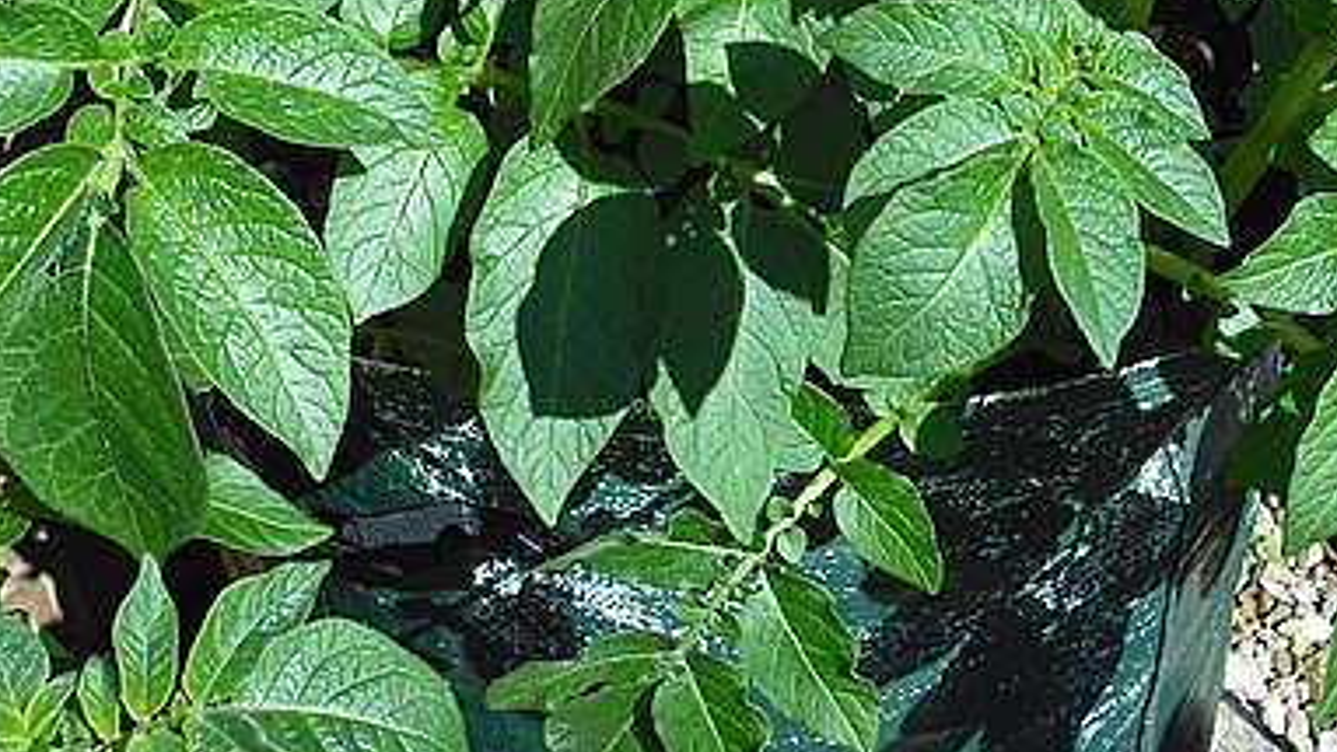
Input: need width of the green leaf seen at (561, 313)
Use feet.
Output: 0.2 ft.
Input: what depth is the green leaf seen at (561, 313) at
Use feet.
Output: 4.1 ft.
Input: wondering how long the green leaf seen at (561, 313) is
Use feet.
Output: 0.4 ft.
